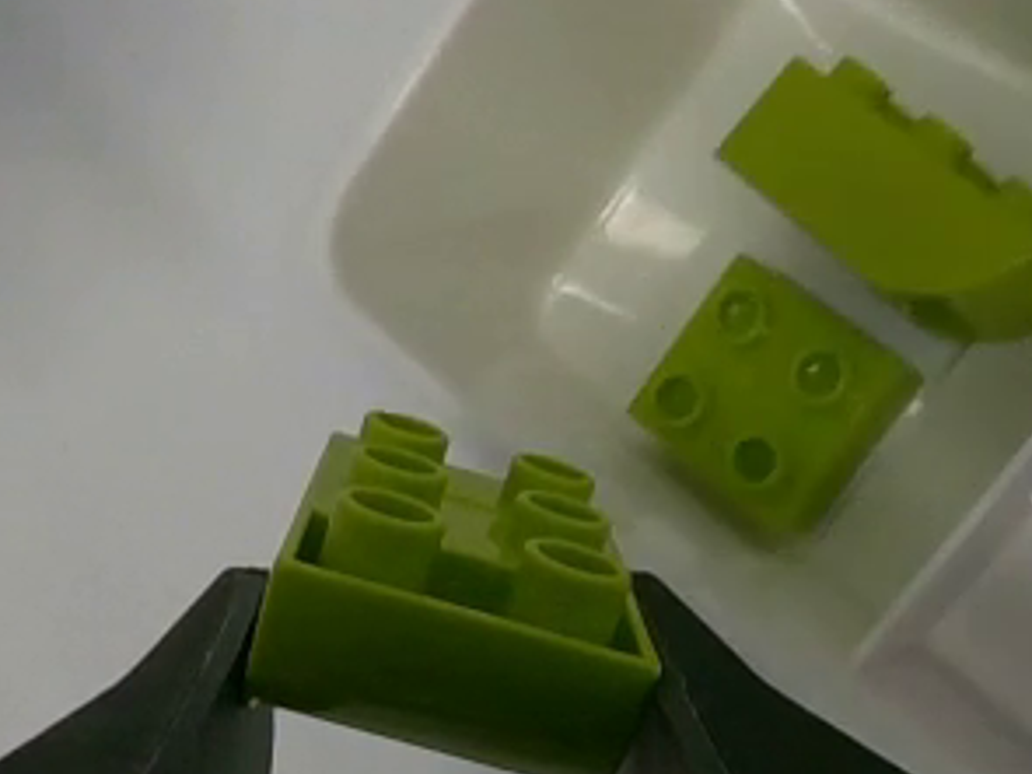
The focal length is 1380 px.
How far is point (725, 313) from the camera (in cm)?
21.5
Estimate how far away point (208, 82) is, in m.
0.300
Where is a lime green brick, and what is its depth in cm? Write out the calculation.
Pixel: (771, 401)
Edge pixels: (703, 490), (835, 313)
Span in the image = √((835 - 703)² + (490 - 313)²) = 221 px
Physical span ≈ 3.3 cm
Depth = focal length · physical span / span in the image = 1380 · 3.3 / 221 = 20.6 cm
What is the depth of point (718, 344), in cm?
21.6
